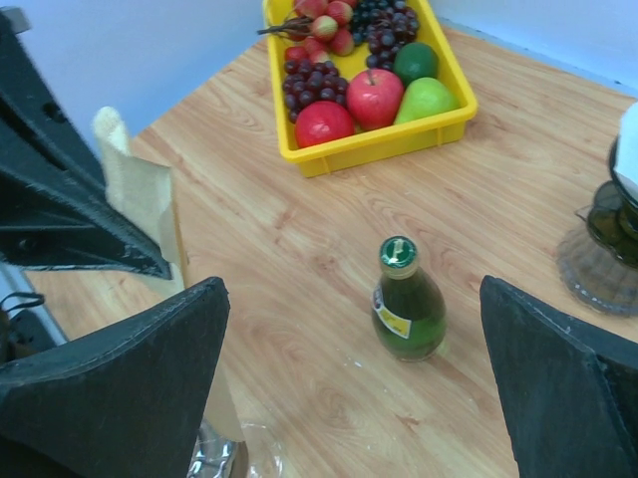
How much greater is the camera distance to pixel <516, 292> than to pixel <576, 436>? Measure in cm.
Answer:
3.7 centimeters
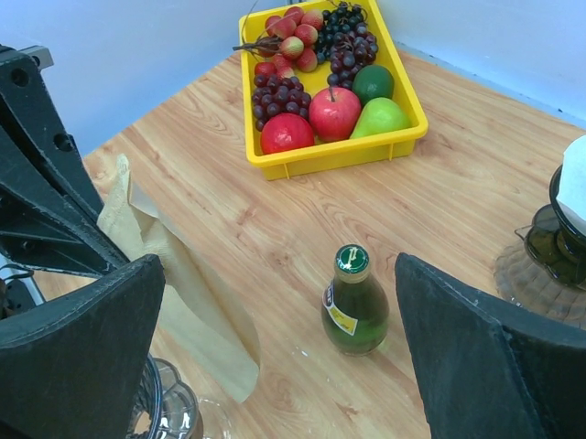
How much greater is the camera distance to pixel <436, 192> than to pixel <547, 358>? Measure in cm.
Answer:
47.2 centimeters
